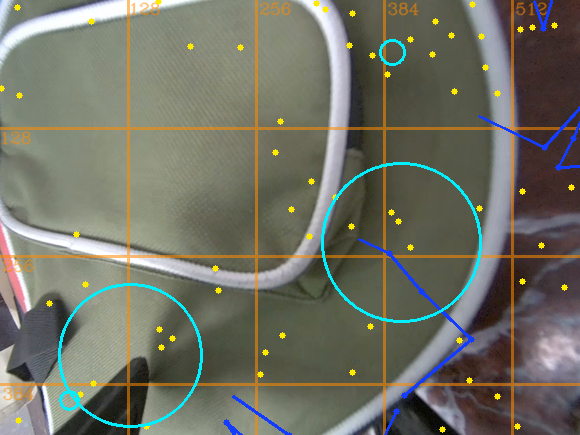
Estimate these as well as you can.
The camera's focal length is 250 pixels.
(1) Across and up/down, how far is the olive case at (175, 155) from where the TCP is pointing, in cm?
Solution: left by 2.5 centimeters, up by 7.1 centimeters
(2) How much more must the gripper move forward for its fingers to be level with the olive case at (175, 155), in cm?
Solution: about 1.6 centimeters
